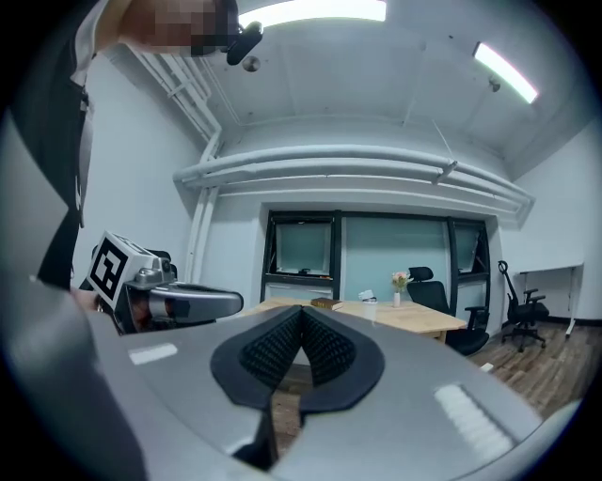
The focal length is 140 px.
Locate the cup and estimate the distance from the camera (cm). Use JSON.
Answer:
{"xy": [370, 305], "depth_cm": 72.7}

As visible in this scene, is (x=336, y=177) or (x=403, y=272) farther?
(x=336, y=177)

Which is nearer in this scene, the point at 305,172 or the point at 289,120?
the point at 305,172

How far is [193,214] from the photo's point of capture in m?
1.804

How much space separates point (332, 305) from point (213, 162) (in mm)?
1796

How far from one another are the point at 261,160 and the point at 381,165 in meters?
1.152

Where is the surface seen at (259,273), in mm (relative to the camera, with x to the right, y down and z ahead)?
(-548, 447, 1685)

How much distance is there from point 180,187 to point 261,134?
141.9cm

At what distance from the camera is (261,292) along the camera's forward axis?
173.7 centimetres

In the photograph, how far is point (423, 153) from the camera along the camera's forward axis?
934 mm

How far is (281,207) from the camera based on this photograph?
180.6cm

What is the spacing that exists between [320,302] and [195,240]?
5.207 feet

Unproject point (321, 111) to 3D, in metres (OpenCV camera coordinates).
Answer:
(0.270, -1.908, 1.696)

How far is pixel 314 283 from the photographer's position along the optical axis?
1.688 metres

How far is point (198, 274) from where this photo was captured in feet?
4.689

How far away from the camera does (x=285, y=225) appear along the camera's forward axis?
2.059 meters

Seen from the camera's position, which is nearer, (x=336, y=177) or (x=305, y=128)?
(x=336, y=177)

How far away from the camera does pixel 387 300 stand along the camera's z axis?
1551 mm
